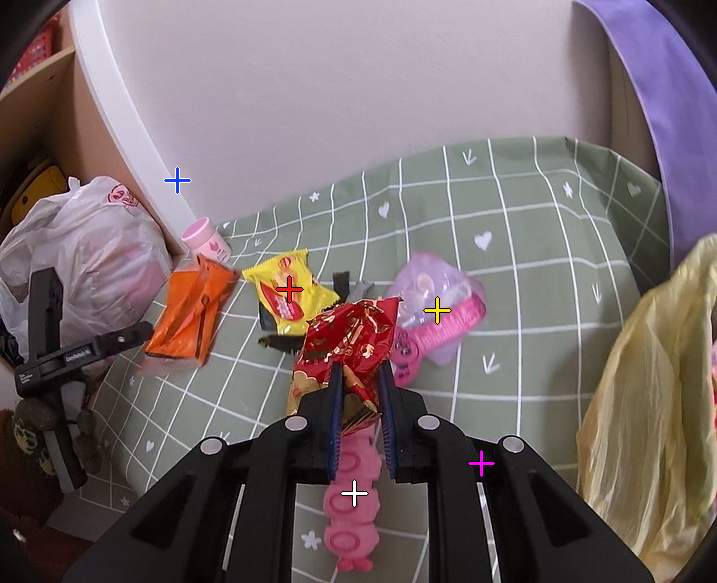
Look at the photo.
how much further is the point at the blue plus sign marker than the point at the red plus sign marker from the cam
~11.3 cm
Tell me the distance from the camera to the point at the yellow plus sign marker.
~20.1 cm
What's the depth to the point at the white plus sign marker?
~12.9 cm
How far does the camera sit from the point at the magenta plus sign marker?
~6.1 cm
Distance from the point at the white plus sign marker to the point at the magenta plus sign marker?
~10.0 cm
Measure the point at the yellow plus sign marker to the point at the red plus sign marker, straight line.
~13.6 cm
